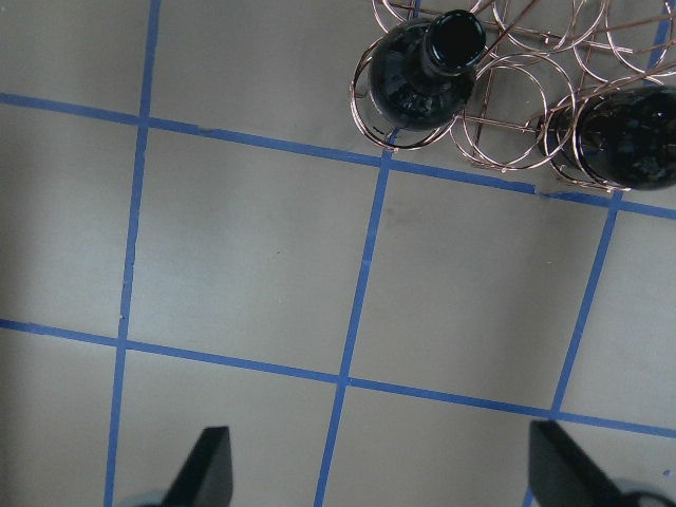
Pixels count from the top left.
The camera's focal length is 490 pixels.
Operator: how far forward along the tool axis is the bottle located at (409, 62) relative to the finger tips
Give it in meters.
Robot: 0.149 meters
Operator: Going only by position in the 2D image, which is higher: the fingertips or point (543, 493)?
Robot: the fingertips
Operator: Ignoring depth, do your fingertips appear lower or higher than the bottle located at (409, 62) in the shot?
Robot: lower
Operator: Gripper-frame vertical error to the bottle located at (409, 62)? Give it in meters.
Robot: up 0.161 meters
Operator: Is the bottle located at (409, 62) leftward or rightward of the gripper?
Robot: right
